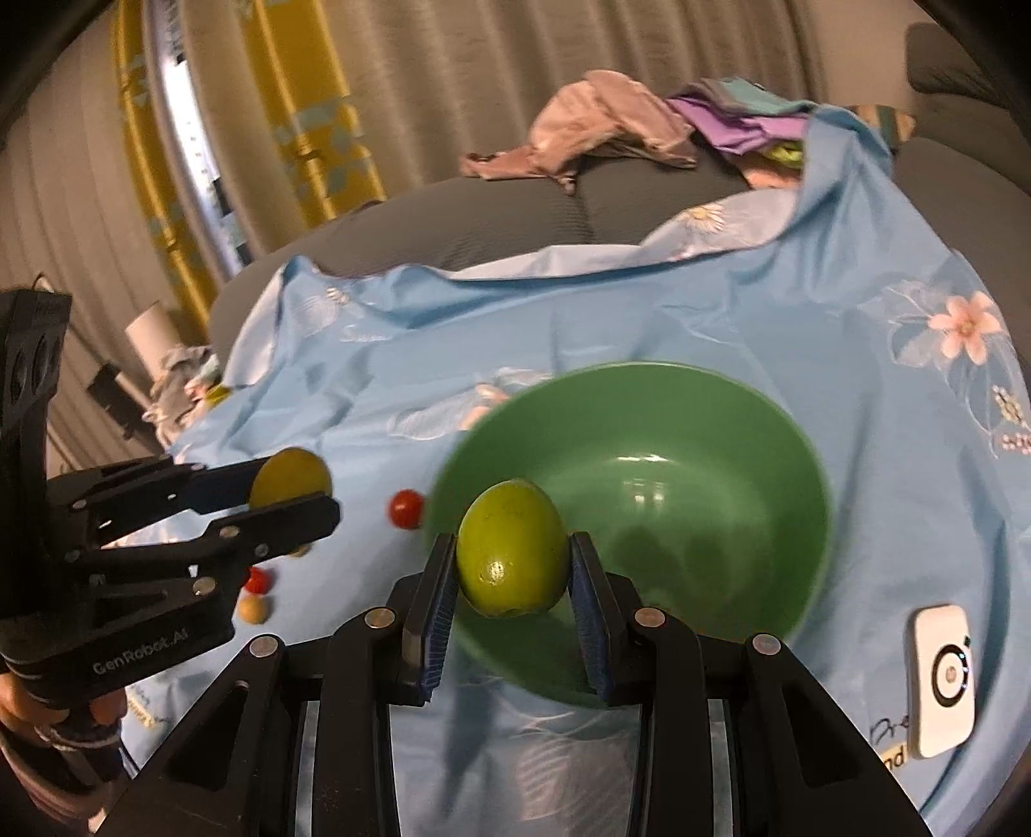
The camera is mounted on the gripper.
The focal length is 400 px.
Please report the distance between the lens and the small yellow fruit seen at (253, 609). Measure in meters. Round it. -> 0.25 m
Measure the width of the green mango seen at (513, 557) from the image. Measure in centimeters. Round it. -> 3 cm
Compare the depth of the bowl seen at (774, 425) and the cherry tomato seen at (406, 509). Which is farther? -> The cherry tomato
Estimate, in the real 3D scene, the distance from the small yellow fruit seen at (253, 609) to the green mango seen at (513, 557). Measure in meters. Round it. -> 0.28 m
